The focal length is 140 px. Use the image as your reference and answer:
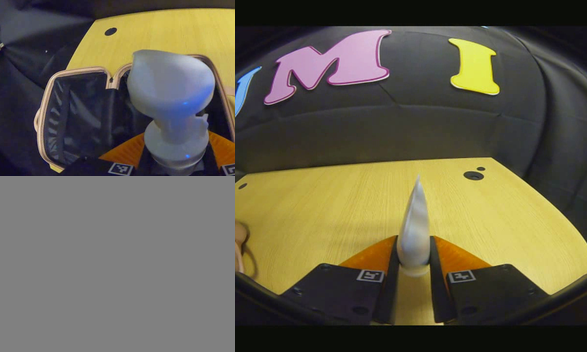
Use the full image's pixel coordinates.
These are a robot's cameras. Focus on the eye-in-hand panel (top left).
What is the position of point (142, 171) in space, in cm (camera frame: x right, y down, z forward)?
(0.9, 6.4, 8.0)

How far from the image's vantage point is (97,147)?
0.900 ft

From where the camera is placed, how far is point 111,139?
25.4 cm

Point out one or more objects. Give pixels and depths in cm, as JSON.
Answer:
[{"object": "open suitcase", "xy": [74, 114], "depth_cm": 34.5}, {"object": "wooden table", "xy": [213, 35], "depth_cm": 35.5}, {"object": "white pump bottle", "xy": [170, 101], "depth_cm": 5.9}]

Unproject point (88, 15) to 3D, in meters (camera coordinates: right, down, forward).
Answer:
(-0.174, -0.361, 0.587)

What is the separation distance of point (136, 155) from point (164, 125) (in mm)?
47

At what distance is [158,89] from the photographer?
0.208 ft

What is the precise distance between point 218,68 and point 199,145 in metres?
0.320

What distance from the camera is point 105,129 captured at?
272 mm

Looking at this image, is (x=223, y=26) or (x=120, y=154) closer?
(x=120, y=154)

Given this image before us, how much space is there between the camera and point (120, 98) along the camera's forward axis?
0.990 feet

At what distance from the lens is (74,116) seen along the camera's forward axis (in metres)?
0.341

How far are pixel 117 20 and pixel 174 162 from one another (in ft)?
2.109

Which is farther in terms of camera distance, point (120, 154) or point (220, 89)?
point (220, 89)

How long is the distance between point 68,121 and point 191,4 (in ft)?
2.056

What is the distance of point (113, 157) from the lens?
99mm

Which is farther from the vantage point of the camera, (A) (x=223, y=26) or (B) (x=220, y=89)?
(A) (x=223, y=26)

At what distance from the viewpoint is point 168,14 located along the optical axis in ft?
1.583
